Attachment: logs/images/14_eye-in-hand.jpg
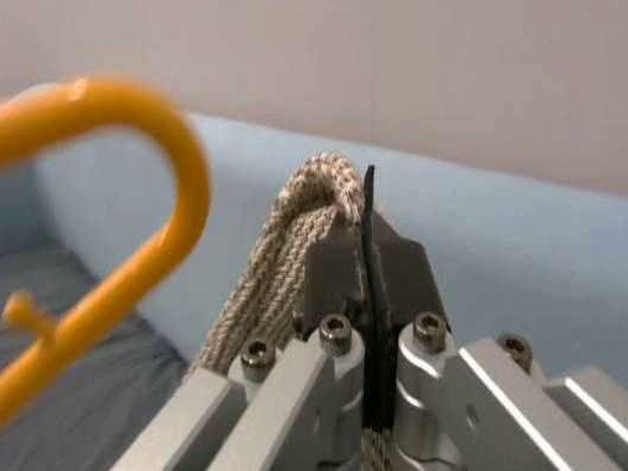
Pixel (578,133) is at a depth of 389 millimetres.
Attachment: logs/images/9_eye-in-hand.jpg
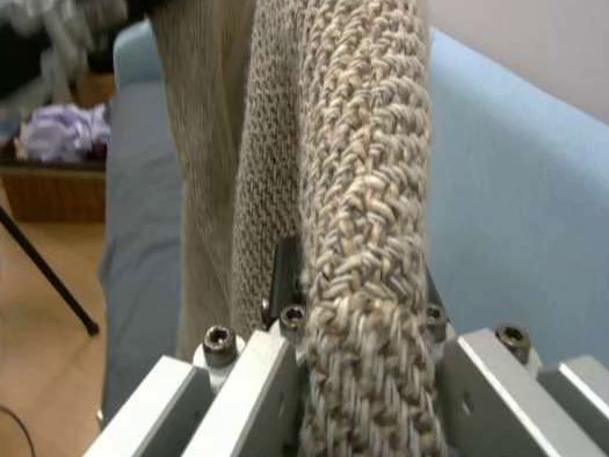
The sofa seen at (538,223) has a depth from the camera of 554 millimetres.
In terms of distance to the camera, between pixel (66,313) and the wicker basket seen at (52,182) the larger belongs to the wicker basket seen at (52,182).
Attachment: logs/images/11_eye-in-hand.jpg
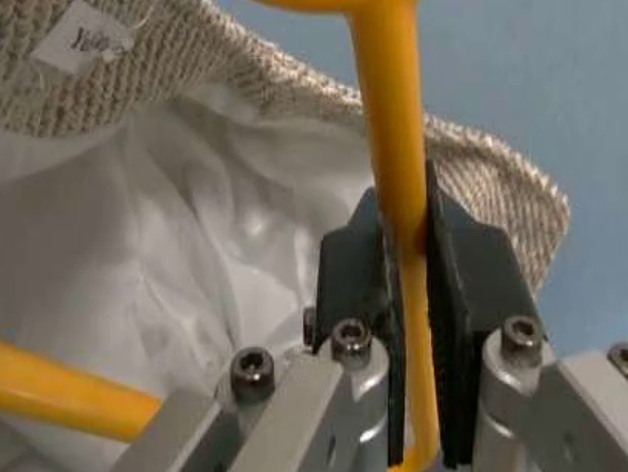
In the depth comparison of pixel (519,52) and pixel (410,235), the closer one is pixel (410,235).
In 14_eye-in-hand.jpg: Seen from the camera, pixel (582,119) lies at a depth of 383 millimetres.
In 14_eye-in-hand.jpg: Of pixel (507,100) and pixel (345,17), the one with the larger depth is pixel (345,17).
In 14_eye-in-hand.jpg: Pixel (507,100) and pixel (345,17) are 227 millimetres apart.
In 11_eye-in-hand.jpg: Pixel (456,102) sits 483 millimetres from the camera.
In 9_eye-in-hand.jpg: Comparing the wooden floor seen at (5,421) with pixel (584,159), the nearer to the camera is pixel (584,159).
